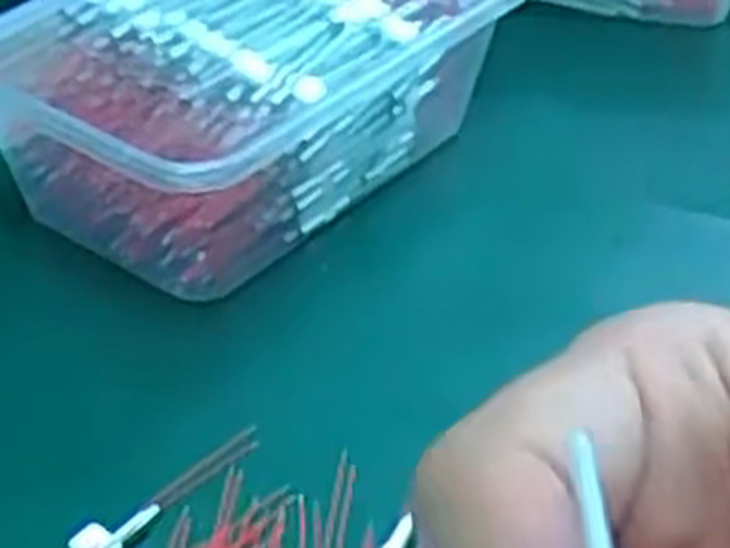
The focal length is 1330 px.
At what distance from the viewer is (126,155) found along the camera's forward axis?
1.143ft

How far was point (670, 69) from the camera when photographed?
1.696ft

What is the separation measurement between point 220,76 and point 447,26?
0.077 metres

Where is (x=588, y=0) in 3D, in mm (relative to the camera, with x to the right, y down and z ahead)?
(90, -110, 536)

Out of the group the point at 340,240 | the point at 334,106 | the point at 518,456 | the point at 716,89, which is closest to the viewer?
the point at 518,456

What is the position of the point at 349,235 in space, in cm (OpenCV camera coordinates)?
(-0.5, -1.2, 42.5)

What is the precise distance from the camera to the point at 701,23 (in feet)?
1.756

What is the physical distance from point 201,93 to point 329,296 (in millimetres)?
74

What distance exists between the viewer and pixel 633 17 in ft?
1.757

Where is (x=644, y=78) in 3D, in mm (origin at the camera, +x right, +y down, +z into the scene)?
(106, -74, 509)

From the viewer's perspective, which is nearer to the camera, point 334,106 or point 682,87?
point 334,106

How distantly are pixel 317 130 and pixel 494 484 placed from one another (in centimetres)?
25.3

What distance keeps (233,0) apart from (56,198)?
0.084 m

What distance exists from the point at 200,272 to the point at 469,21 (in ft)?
0.378

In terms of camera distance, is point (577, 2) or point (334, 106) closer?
point (334, 106)

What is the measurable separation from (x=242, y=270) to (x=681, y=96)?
0.195 m

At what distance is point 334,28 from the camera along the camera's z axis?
40.7cm

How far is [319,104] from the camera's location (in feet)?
1.236

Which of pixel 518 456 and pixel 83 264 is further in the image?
pixel 83 264

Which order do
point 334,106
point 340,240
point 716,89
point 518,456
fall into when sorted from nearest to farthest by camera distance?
point 518,456
point 334,106
point 340,240
point 716,89

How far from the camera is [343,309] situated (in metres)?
0.406

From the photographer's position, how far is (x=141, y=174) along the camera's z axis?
34.5 centimetres

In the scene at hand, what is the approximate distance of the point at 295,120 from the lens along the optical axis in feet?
1.219
